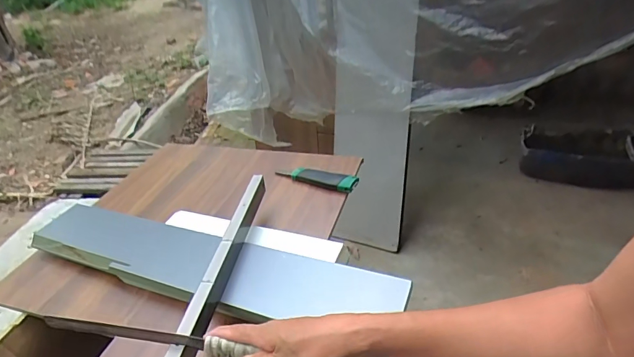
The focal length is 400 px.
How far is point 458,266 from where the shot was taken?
132.3 centimetres

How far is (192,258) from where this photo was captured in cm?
61.6

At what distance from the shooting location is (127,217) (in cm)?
66.1

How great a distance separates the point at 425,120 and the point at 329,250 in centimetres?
78.8

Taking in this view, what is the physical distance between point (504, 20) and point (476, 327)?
100.8cm

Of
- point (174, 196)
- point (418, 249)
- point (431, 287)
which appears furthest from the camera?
point (418, 249)

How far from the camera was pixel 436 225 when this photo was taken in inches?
59.86

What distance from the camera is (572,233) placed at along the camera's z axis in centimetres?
142.6

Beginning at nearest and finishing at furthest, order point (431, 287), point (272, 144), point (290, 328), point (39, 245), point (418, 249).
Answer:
point (290, 328) < point (39, 245) < point (431, 287) < point (418, 249) < point (272, 144)

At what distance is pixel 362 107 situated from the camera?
1350mm

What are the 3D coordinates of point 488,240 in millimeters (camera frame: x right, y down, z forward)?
(608, 218, 1426)

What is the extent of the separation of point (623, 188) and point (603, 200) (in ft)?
0.467

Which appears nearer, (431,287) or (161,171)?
(161,171)

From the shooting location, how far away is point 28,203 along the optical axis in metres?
2.231

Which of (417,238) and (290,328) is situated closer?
(290,328)

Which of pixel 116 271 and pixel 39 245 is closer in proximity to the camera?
pixel 116 271

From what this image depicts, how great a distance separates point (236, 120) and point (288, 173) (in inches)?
32.16

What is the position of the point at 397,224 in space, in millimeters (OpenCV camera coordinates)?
(285, 164, 1434)

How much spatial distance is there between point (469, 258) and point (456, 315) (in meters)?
1.087

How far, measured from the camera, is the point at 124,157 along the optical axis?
2.403 metres

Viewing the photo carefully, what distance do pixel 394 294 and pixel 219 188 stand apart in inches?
17.51

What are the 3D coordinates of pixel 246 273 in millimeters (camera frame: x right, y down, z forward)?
(-101, 135, 577)

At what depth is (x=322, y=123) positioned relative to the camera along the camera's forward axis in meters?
1.550
